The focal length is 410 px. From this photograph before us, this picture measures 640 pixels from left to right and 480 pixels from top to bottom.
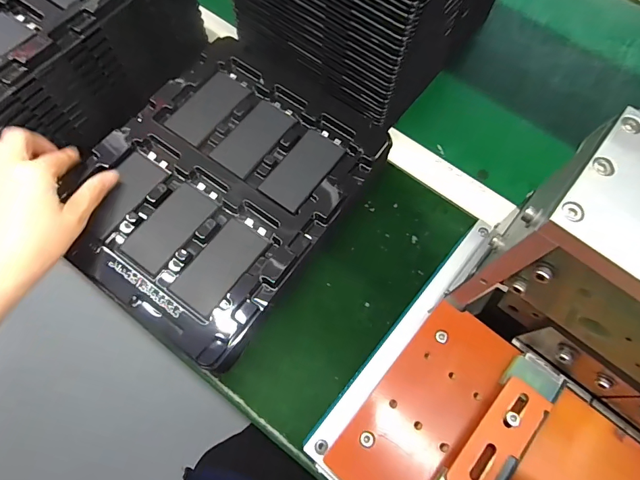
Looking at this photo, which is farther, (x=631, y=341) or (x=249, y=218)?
(x=249, y=218)

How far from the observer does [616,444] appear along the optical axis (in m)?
0.263

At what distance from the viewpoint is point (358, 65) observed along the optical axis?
415mm

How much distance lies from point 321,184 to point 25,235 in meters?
0.237

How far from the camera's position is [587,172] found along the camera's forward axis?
184 mm

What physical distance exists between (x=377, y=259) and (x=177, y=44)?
0.321 m

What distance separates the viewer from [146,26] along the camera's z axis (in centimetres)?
41.3

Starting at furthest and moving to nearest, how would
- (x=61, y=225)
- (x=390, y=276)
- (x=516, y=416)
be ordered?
(x=390, y=276)
(x=61, y=225)
(x=516, y=416)

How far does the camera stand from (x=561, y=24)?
566mm

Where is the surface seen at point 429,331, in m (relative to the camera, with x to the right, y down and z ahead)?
(0.077, 0.064, 0.290)

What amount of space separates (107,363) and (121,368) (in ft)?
0.096

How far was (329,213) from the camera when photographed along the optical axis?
37.4cm

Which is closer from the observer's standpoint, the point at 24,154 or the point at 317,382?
the point at 24,154

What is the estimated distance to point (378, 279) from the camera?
1.375 ft

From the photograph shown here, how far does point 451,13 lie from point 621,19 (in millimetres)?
347

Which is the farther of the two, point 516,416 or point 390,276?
point 390,276

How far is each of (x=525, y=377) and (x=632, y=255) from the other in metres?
0.131

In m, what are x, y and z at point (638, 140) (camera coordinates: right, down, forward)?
(0.147, -0.046, 0.190)

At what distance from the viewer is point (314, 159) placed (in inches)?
15.52

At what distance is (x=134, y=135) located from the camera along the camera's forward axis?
15.54 inches

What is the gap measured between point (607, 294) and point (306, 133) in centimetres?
29.2

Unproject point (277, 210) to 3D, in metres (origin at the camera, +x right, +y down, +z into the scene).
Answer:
(-0.038, -0.027, 0.375)

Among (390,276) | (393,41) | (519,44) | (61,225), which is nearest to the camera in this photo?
(61,225)
